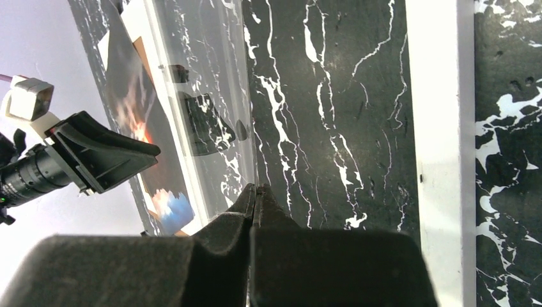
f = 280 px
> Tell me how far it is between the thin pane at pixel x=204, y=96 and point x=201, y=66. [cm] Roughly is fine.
They're about 4 centimetres apart.
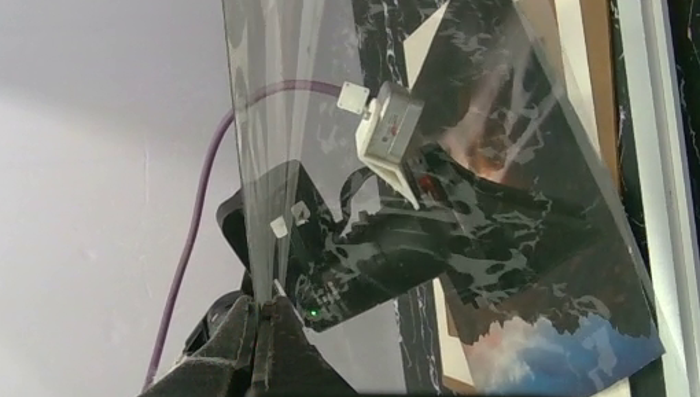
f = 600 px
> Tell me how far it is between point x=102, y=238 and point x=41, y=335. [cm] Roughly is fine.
They're about 15 centimetres apart.
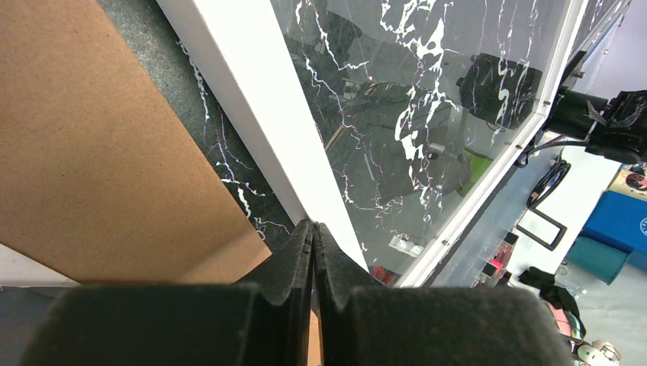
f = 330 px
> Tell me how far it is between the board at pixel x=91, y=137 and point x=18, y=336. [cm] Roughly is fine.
They're about 7 centimetres apart.
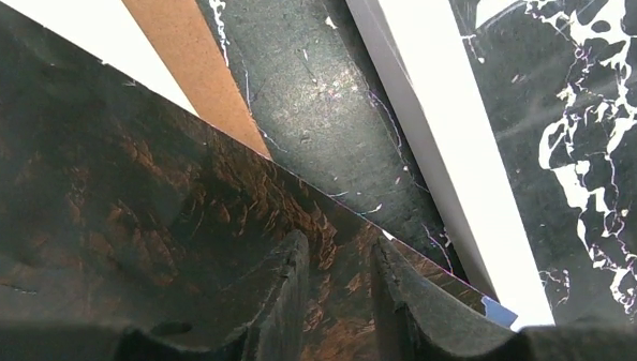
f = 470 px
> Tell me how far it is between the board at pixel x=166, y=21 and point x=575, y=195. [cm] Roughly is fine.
They're about 18 centimetres apart.
